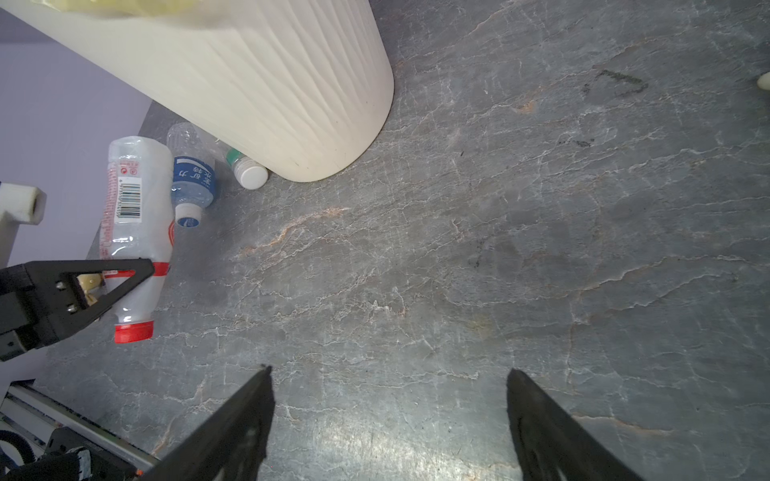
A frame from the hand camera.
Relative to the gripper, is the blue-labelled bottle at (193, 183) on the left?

Yep

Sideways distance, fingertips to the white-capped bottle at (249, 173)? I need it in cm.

Something like 18.7 cm to the left.

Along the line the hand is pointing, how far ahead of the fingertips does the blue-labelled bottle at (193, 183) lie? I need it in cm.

32.2 cm from the fingertips.

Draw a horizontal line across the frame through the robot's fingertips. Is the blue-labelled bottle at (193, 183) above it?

Yep.

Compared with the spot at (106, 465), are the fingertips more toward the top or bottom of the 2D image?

The fingertips are closer to the top edge than the spot at (106, 465).

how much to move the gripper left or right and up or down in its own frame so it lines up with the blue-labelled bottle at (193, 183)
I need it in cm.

You'd move 28.1 cm to the left and 3.1 cm down.

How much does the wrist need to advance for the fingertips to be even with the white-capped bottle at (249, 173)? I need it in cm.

About 30.3 cm.

